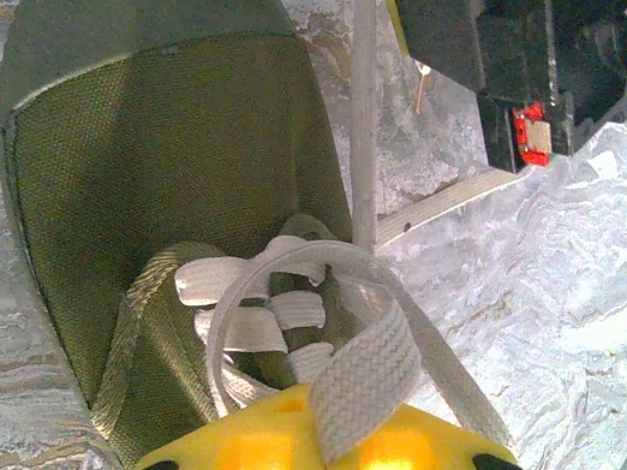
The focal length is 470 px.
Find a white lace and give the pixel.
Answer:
(364, 368)

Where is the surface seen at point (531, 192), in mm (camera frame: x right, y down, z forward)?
(127, -25, 274)

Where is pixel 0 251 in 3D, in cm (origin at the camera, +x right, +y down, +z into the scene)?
(-9.4, 0.5, 14.0)

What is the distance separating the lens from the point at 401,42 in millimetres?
160

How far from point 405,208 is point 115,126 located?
14.0 centimetres

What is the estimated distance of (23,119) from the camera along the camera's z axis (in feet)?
0.369

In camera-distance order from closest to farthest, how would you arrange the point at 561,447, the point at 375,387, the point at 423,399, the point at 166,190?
the point at 375,387 → the point at 166,190 → the point at 423,399 → the point at 561,447

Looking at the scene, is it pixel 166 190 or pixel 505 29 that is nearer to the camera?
pixel 505 29

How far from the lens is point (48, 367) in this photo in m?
0.148

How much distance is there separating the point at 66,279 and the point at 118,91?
0.050 metres

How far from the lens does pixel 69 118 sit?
11.6 cm

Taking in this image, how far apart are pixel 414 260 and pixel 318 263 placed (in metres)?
0.128

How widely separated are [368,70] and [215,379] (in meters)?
0.156

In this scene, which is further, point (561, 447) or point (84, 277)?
point (561, 447)

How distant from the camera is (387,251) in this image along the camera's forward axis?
21.9cm

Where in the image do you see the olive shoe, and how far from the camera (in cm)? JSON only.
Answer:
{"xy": [162, 170], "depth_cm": 12.8}

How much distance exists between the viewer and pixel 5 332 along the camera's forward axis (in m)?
0.141

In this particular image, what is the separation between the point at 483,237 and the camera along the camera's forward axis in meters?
0.253

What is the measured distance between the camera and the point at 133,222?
0.125 meters
